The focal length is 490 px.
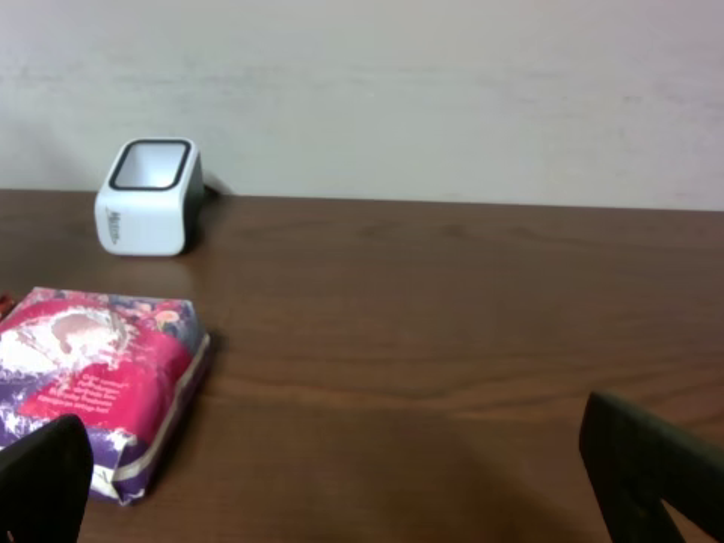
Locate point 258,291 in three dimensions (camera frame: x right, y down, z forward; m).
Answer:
(-0.093, 0.018, 0.432)

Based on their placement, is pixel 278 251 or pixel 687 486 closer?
pixel 687 486

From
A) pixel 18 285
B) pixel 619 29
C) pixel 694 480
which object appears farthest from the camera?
pixel 619 29

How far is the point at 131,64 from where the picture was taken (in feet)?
1.757

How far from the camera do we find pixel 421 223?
1.833 feet

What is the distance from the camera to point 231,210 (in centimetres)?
57.5

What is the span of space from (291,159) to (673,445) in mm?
557

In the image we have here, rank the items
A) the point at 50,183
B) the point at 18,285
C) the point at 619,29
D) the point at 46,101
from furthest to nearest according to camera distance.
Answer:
the point at 50,183 > the point at 46,101 > the point at 619,29 > the point at 18,285

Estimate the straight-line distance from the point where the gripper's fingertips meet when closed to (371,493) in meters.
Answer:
0.196

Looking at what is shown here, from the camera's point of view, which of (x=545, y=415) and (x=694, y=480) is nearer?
(x=694, y=480)

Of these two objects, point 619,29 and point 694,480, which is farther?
point 619,29

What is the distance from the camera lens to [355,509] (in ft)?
0.855

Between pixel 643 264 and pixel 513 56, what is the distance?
9.87 inches

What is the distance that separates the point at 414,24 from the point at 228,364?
15.55 inches

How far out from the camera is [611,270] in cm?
48.8

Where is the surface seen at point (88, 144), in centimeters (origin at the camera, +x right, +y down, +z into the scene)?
(-34.3, -16.0, 58.3)

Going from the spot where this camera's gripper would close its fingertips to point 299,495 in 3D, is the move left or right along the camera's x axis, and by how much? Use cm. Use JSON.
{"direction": "left", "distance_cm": 2.6}

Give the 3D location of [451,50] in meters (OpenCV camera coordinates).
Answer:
(0.094, -0.235, 0.528)

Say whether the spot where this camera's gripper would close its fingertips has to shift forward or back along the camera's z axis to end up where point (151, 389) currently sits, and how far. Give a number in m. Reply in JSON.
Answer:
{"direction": "forward", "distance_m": 0.163}

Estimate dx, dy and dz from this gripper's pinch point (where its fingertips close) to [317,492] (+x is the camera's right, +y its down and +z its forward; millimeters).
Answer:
(-17, 87, 173)

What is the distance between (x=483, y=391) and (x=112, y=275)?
34.4cm

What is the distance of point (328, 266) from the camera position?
1.552ft

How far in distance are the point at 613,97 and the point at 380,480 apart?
48.7 centimetres

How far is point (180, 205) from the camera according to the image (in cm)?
45.4

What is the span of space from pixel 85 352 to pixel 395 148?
0.420 meters

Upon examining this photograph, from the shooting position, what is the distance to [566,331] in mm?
402

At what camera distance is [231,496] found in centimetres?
26.2
